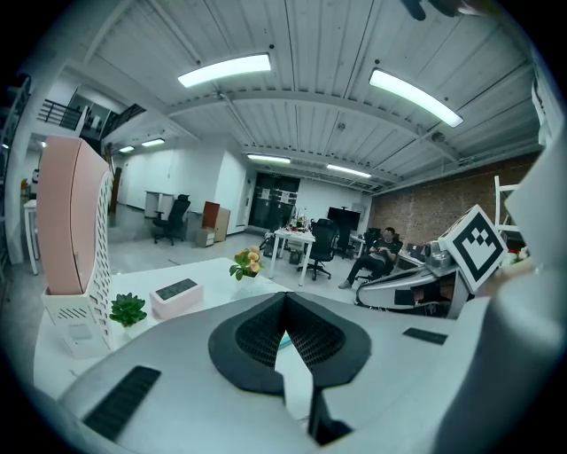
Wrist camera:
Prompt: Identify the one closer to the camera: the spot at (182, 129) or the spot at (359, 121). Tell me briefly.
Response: The spot at (359, 121), I think.

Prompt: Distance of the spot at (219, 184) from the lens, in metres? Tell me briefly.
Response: 3.11 m.

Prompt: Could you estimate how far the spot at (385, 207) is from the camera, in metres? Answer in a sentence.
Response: I'd estimate 3.66 m.

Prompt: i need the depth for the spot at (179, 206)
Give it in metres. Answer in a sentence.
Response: It's 2.56 m away.

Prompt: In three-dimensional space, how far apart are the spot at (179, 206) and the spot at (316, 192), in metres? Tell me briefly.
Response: Close to 4.24 m.

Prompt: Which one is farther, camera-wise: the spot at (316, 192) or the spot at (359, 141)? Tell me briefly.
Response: the spot at (316, 192)

